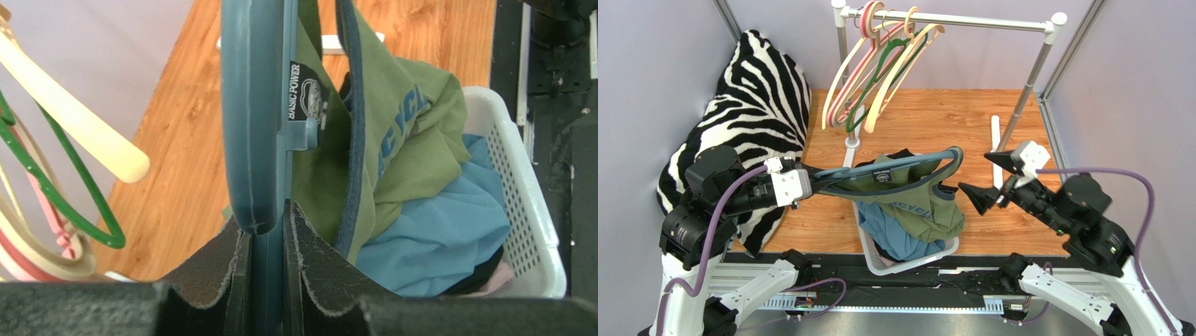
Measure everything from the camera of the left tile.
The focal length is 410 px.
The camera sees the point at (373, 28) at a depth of 0.752 metres.
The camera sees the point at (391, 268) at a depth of 0.405 metres.
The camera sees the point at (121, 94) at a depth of 0.859 metres.
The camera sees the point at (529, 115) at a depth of 0.570 metres.
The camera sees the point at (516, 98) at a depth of 0.592 metres.
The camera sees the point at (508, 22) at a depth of 0.648 metres.
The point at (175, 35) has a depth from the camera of 0.989 metres.
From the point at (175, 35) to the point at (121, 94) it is 0.231 metres.
